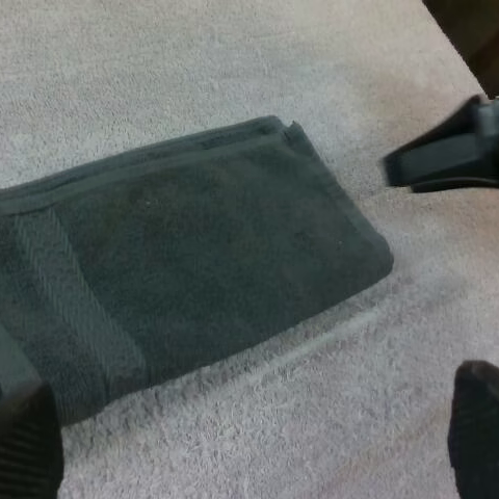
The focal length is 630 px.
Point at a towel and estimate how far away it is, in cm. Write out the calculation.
Location: (160, 261)
Edge pixels: (113, 156), (205, 366)
Span in the image = √((205 − 113)² + (366 − 156)²) = 229 px
Actual span ≈ 14.8 cm
Distance = focal length × actual span / span in the image = 630 × 14.8 / 229 = 40.7 cm
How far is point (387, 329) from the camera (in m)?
0.459
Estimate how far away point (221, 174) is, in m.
0.431
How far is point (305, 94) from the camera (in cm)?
53.3
